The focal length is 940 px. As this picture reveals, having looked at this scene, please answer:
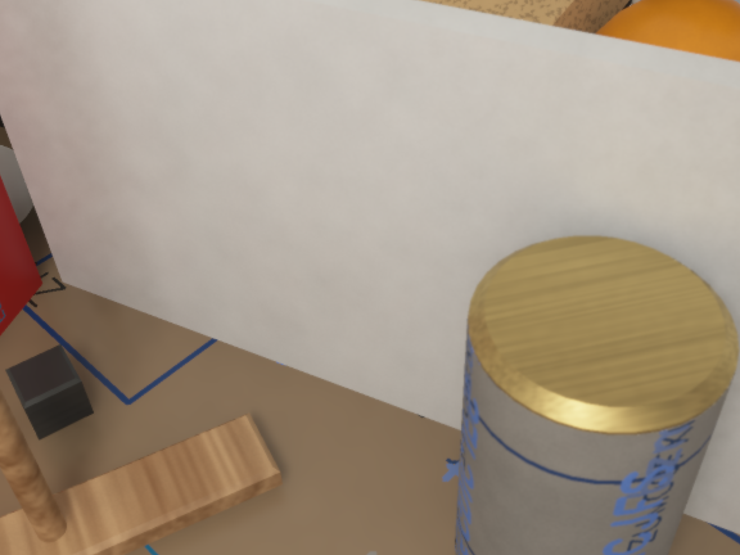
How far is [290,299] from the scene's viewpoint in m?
0.355

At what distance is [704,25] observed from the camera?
298mm

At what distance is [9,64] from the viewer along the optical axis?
33.6cm

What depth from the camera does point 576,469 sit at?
229 millimetres

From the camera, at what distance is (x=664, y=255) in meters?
0.251

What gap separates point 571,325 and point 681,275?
35 millimetres

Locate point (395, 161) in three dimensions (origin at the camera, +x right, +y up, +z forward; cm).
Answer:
(0.8, 3.5, 28.3)

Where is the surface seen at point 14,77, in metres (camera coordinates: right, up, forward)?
(-0.131, 0.074, 0.340)

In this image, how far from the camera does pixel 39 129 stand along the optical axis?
0.355 m

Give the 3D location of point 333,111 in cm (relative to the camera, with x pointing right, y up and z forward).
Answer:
(-1.1, 5.0, 28.1)

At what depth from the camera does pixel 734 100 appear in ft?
0.731

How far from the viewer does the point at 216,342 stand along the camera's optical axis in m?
0.397

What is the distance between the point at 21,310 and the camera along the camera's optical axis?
41.3 centimetres
